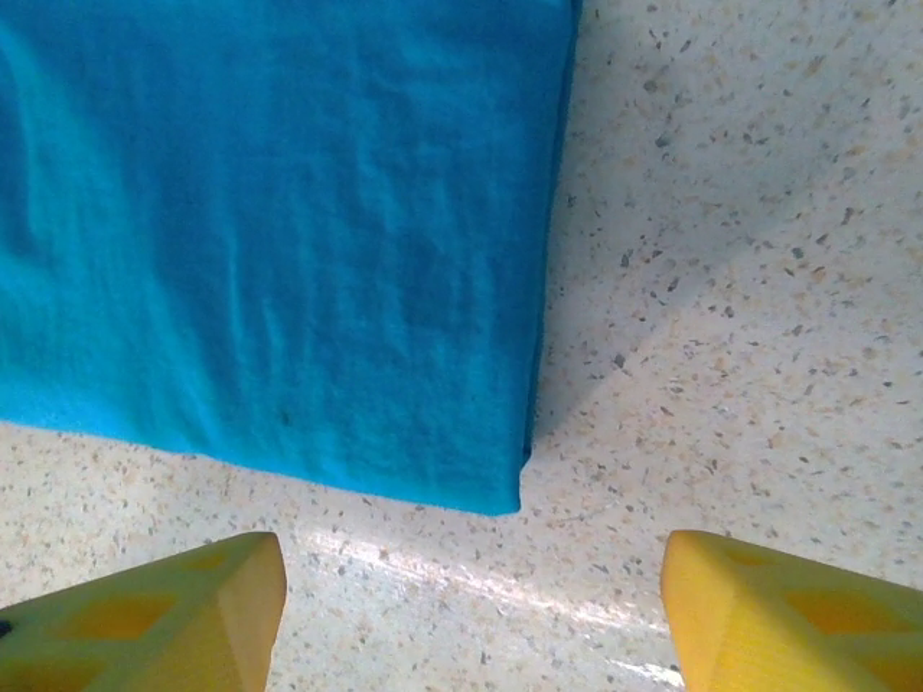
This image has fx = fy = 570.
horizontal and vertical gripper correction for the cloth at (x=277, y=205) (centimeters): 6.2 left, 3.4 up
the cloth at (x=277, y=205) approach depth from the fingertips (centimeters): 11.4
